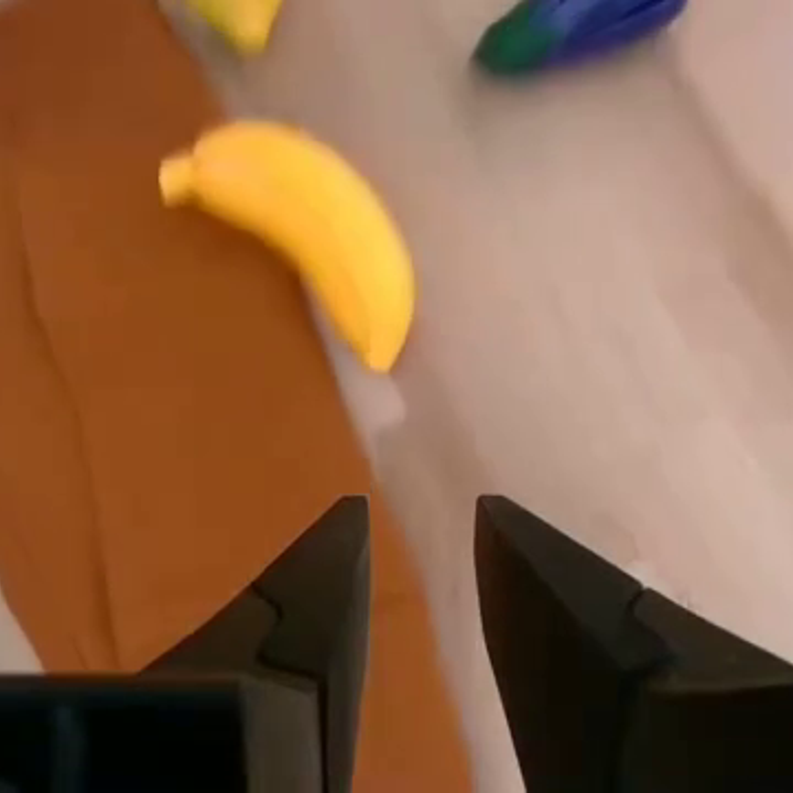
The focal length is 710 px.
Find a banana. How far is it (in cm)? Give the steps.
Position in the image: (265, 177)
Edges: (200, 137), (412, 309)
Size in the image = sqrt((412 - 200)^2 + (309 - 137)^2) = 273 px
True size: about 8.9 cm
Depth = focal length * true size / size in the image = 710 * 8.9 / 273 = 23.1 cm
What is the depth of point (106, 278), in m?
0.248
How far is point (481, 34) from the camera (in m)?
0.253
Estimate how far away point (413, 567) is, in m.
0.238
